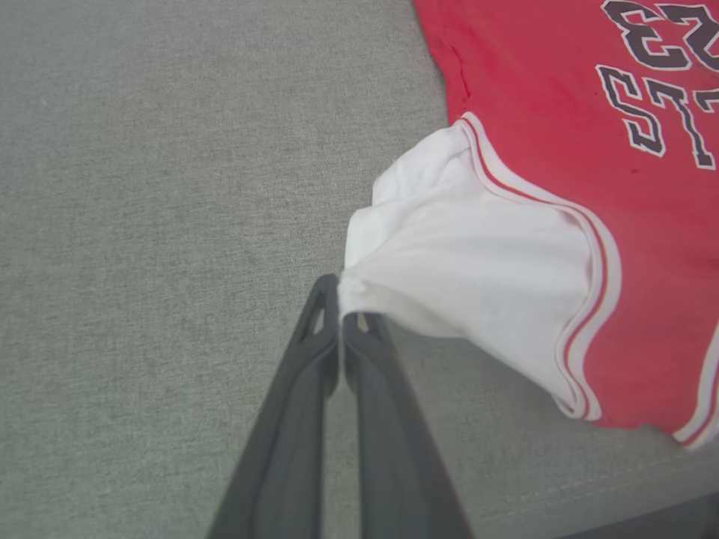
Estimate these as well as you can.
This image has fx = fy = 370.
What is the distance between the camera and pixel [126, 395]? No need to be exact.
Answer:
Around 15 centimeters.
Looking at this photo, is pixel [75, 433] farther from the camera than pixel [180, 33]? Yes or no?
Answer:
No.
How far away from the viewer does pixel [129, 129] sit? No need to be exact.
Answer:
Around 21 centimeters.
Depth reading at pixel [285, 189]? No need to be exact.
Answer:
Around 19 centimeters.
